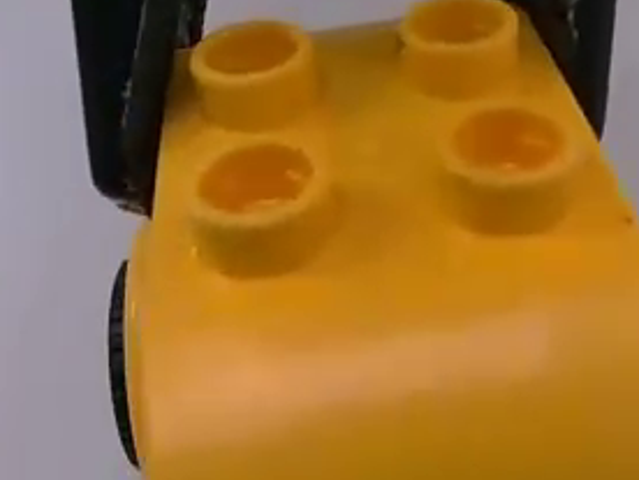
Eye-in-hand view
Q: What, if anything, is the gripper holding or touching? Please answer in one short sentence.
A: The gripper appears to be holding a yellow-orange plastic piece between its dark fingers.
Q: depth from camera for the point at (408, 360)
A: 2.2 in
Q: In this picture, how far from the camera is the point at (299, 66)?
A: 2.9 in
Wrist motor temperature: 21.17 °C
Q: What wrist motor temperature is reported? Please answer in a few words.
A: 21.17 °C
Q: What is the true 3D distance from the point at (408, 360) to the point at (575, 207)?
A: 0.6 in
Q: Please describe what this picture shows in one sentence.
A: The picture shows a close view of a glossy yellow-orange plastic toy piece with hollow round studs on top, with dark parts at its sides and a plain pale background.
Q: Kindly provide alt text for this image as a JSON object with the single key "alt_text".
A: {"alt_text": "Close-up of a yellow-orange plastic toy block with four hollow round studs, set against a pale background"}
